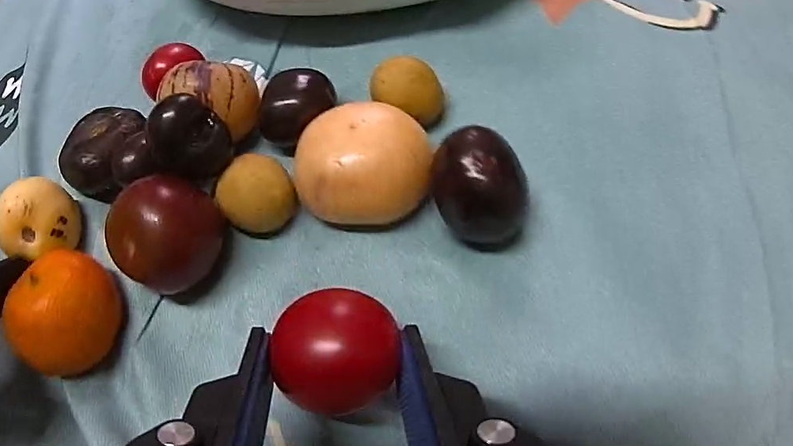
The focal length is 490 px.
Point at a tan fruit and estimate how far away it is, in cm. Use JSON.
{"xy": [363, 165], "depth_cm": 14.5}
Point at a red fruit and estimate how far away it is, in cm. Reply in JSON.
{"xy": [335, 362], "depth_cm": 10.4}
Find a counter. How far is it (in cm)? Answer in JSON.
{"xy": [700, 192], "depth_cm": 13.6}
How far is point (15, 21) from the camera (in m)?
0.34
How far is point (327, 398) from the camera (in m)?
0.11
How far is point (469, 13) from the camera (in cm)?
20.6
